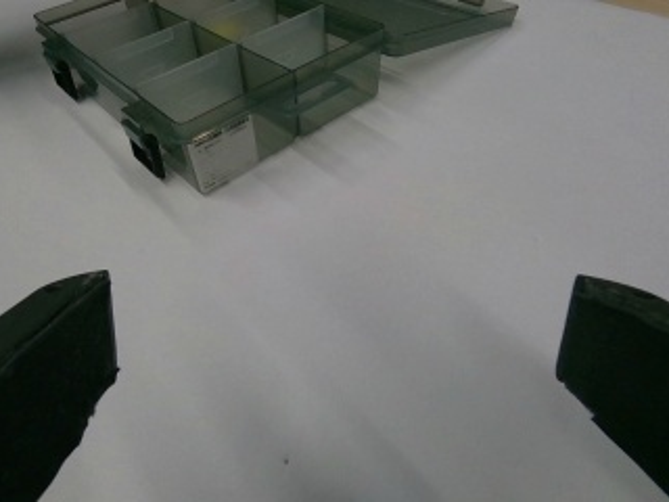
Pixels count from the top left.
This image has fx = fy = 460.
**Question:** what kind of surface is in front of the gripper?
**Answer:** it's a plain, pale white or greyish surface, like a tabletop.

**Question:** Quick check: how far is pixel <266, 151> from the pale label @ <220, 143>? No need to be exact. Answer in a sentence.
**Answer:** The 3D distance between pixel <266, 151> and the pale label @ <220, 143> comes to 3 centimeters.

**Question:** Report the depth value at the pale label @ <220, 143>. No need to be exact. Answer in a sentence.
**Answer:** From where the picture was taken, the pale label @ <220, 143> is about 21 centimeters away.

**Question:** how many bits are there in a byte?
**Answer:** eight bits

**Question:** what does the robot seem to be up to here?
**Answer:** possibly sorting or storing small items

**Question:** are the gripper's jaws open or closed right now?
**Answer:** the gripper is open, with a wide gap between its two jaws.

